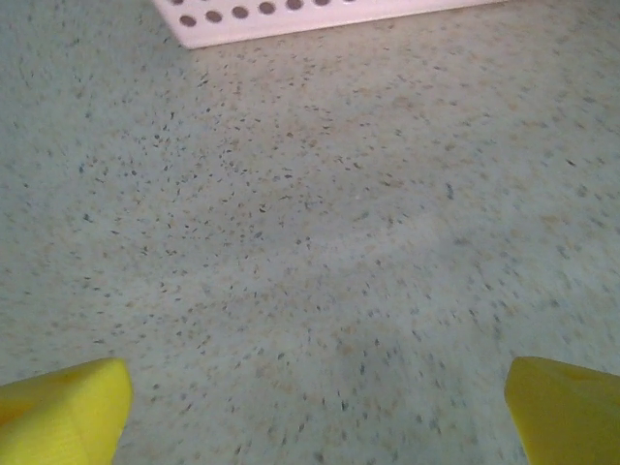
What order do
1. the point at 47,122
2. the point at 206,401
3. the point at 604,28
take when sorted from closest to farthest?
1. the point at 206,401
2. the point at 604,28
3. the point at 47,122

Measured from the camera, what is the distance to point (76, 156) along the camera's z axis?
218mm

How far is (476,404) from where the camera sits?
154 mm

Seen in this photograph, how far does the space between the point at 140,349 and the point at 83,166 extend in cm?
11.2

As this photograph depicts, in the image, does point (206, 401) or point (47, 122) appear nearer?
point (206, 401)

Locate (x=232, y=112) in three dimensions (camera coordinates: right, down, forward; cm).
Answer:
(-4.4, -6.9, 21.3)

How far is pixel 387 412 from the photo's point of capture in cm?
15.7

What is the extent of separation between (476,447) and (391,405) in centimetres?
3.5

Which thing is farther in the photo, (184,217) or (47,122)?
(47,122)

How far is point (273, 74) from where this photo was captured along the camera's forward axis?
217 mm

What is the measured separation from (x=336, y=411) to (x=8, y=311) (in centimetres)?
17.5

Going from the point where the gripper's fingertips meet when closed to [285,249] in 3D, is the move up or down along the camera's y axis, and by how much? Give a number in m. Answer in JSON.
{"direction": "up", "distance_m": 0.028}

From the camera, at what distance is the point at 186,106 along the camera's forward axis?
218mm

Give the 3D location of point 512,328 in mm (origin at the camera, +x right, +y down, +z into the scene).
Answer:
(86, 39, 160)

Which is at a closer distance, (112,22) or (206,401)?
(206,401)

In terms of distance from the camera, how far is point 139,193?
20.5 cm

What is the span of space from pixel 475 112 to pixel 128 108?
0.195m

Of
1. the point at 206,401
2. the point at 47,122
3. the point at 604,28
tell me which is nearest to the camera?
the point at 206,401

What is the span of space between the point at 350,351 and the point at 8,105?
0.258 m

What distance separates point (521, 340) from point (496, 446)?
1.70 inches

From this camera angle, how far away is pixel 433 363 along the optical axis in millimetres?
160

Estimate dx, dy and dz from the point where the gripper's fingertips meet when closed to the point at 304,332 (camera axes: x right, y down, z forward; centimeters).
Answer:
(-0.4, 0.9, 7.9)

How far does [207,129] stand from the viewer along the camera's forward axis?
8.32 inches

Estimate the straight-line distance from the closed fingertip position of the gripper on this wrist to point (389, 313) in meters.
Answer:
0.083

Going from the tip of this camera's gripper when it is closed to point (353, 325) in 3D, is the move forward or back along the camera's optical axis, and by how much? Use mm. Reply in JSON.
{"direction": "forward", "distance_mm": 77}

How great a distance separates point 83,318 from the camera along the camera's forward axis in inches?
7.40

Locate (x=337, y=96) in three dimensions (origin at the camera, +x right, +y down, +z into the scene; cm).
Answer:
(1.4, -7.6, 20.6)
